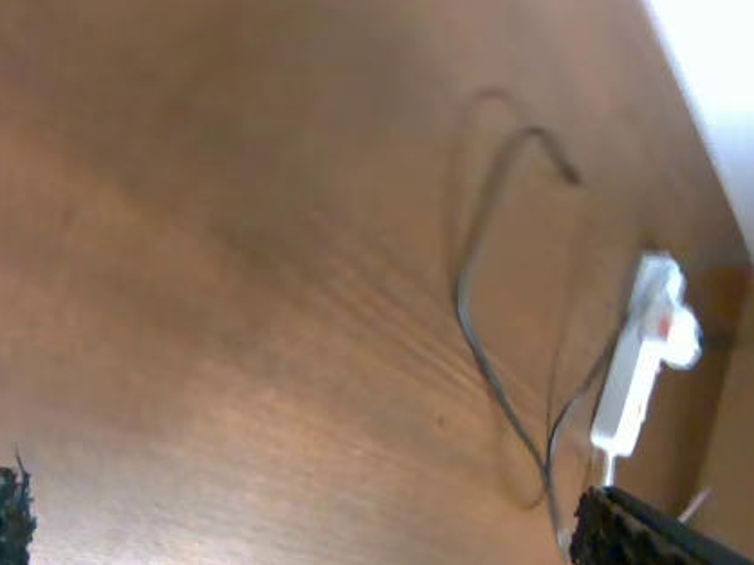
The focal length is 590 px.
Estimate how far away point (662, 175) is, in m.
0.62
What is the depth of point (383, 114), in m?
0.34
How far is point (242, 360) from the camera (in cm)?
29.7
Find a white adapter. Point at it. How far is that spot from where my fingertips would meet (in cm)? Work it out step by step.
Where the fingertips would meet: at (309, 514), depth ≈ 9.5 cm
White adapter: at (657, 342), depth ≈ 58.3 cm
Forward = object depth - fingertip depth = 58.3 - 9.5 = 48.8 cm
Right of the fingertips ≈ 34.4 cm
Down from the fingertips ≈ 0.2 cm
Distance = sqrt(forward^2 + right^2 + down^2) = sqrt(48.8^2 + 34.4^2 + 0.2^2) = 59.7 cm
